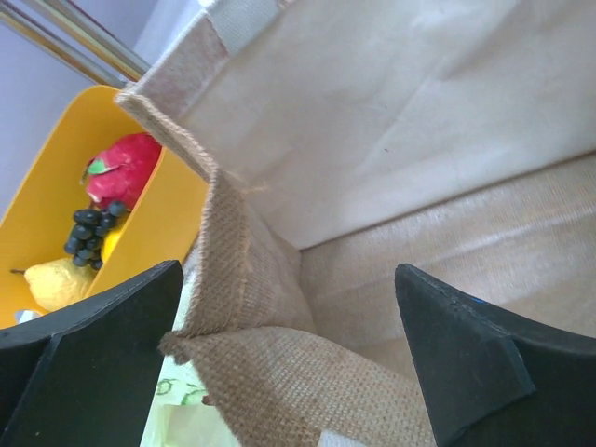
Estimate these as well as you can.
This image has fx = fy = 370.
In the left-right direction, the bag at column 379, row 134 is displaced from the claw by 7 centimeters to the right.
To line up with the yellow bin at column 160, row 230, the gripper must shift left.
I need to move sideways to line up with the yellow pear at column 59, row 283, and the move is 29 centimeters to the left.
